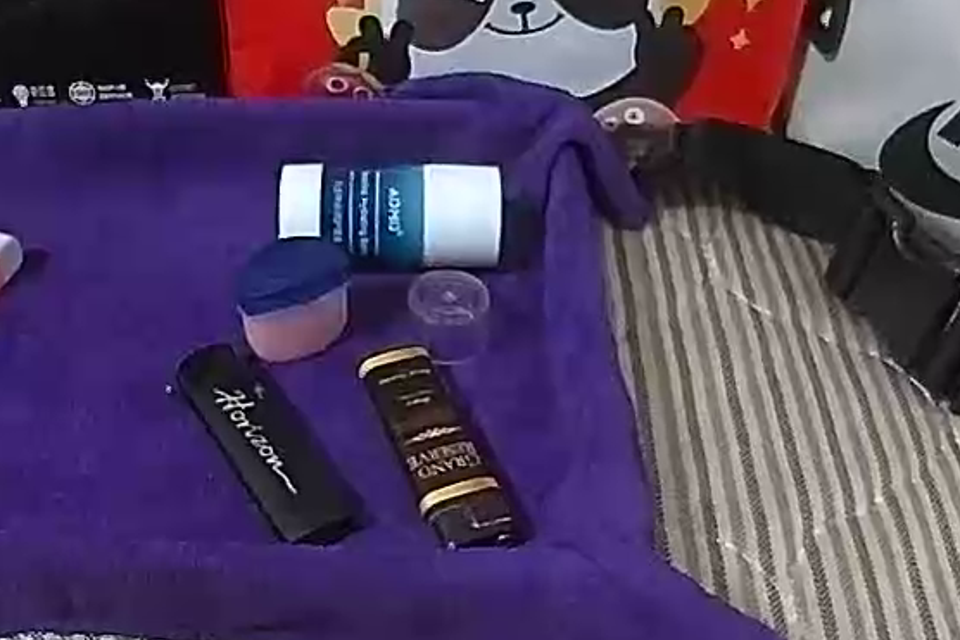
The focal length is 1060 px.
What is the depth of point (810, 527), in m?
0.30
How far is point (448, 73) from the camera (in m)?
0.39
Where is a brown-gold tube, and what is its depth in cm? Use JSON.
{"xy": [442, 447], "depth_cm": 30.4}
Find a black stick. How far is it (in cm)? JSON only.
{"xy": [265, 447], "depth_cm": 30.3}
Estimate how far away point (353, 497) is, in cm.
30.5
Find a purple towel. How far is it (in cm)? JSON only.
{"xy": [78, 545], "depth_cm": 25.3}
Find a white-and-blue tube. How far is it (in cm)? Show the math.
Pixel: (391, 214)
Endpoints: (277, 217), (505, 217)
Size in pixels = 505 - 277 = 228 px
Physical size: about 7.6 cm
Depth = focal length * physical size / size in pixels = 1060 * 7.6 / 228 = 35.3 cm
